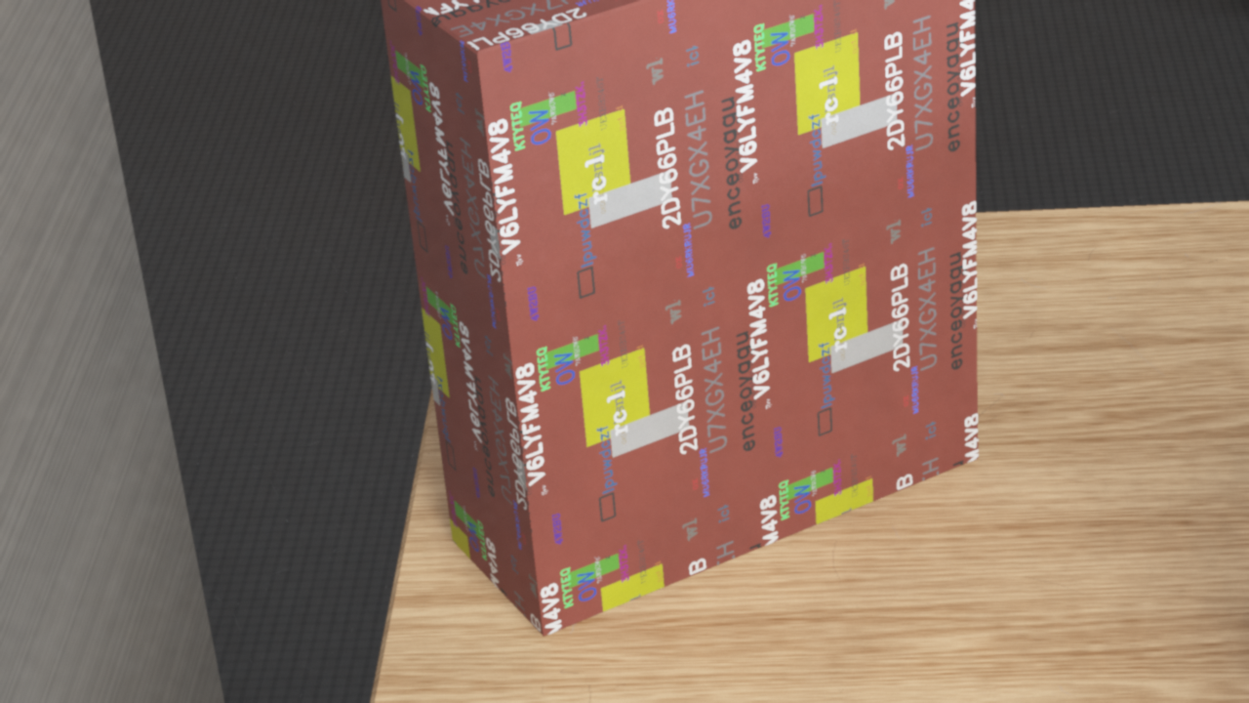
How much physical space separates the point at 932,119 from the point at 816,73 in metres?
0.052

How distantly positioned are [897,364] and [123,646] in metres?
0.362

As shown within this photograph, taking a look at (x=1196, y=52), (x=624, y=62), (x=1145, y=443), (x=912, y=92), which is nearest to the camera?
(x=624, y=62)

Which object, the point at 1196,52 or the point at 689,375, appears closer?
the point at 689,375

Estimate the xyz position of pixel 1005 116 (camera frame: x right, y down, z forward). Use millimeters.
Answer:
(368, -227, 2657)

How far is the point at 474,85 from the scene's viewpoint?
785 mm

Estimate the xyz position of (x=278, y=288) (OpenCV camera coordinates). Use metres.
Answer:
(-0.312, -0.057, 2.478)

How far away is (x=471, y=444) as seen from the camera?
0.885m

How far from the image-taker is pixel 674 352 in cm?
86.1

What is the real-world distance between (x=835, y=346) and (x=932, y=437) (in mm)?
63

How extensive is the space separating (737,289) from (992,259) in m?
0.233

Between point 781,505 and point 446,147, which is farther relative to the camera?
point 781,505

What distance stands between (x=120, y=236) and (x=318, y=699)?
90.3 centimetres

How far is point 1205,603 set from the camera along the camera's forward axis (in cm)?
87.4

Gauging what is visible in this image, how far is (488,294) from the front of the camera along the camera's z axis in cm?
82.9

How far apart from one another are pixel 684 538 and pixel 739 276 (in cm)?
9.3

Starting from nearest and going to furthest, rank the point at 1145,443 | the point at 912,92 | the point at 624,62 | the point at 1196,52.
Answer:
the point at 624,62, the point at 912,92, the point at 1145,443, the point at 1196,52

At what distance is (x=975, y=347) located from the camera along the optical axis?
0.927 metres

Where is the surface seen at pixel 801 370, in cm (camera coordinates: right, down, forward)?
(5.7, 0.6, 89.2)

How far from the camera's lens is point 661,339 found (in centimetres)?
85.6

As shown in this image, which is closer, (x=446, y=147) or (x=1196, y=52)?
(x=446, y=147)

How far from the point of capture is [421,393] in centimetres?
230.8

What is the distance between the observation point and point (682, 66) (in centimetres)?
81.4
